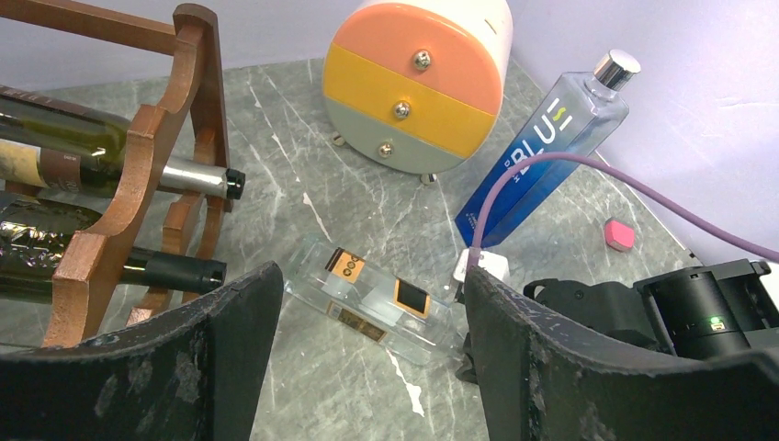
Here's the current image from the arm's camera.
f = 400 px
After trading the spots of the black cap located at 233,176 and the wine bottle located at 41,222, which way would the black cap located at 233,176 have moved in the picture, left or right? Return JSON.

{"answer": "left"}

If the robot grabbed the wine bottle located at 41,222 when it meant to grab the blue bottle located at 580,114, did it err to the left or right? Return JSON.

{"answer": "left"}

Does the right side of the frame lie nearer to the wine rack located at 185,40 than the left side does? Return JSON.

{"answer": "no"}

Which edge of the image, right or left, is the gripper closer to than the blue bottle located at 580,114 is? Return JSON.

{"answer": "left"}

